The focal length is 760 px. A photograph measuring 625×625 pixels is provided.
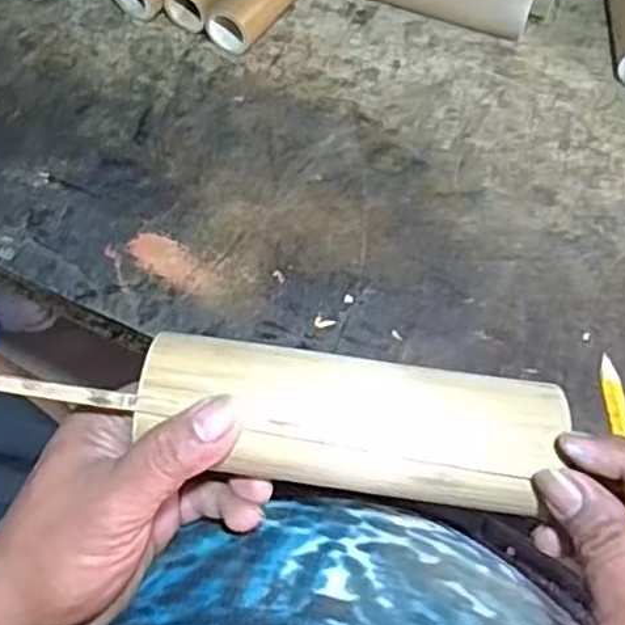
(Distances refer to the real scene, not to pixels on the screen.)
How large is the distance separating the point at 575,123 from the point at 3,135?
563 millimetres

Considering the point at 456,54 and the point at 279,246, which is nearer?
the point at 279,246

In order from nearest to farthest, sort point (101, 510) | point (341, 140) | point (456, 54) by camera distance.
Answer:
point (101, 510), point (341, 140), point (456, 54)

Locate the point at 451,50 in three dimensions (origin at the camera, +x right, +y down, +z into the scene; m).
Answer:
(0.151, -0.285, 0.788)

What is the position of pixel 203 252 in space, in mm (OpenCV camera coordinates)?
(-93, -53, 639)

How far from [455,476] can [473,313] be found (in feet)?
1.058

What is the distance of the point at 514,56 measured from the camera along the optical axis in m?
0.790

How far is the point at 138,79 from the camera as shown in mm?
737

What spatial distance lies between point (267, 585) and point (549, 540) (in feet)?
0.378

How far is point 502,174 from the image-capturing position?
0.702 m

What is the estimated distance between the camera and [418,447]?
324 millimetres

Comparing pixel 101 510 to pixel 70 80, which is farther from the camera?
pixel 70 80

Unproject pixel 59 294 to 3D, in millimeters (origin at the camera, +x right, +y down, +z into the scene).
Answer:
(-204, -17, 611)

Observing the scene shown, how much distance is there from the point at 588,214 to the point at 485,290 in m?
0.135

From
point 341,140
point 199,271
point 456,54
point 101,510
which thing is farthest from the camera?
point 456,54

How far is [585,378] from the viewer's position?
60.4cm

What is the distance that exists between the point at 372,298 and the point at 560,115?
30.1 cm

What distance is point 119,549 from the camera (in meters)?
0.307

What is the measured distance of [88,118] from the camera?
2.318ft

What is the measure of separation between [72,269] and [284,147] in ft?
0.738

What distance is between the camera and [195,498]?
363 mm

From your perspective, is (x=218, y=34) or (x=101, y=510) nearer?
(x=101, y=510)

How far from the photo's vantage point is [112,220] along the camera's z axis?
64.8cm
